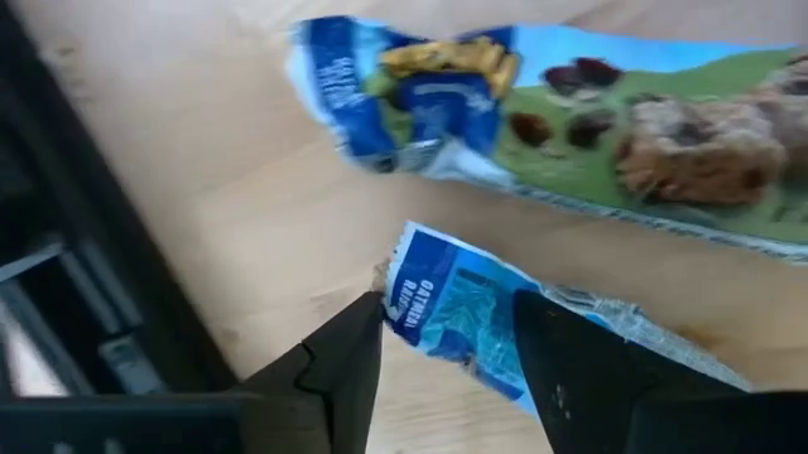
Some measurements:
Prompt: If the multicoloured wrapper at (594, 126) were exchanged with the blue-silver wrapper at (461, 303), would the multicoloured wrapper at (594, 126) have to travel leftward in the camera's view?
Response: Yes.

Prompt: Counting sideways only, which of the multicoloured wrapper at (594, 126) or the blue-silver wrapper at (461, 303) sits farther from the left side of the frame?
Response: The multicoloured wrapper.

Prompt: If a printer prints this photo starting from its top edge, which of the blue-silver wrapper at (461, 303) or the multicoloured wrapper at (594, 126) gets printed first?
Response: The multicoloured wrapper.

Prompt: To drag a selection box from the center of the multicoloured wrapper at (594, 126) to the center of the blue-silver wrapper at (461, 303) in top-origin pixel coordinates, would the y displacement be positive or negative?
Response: Positive.

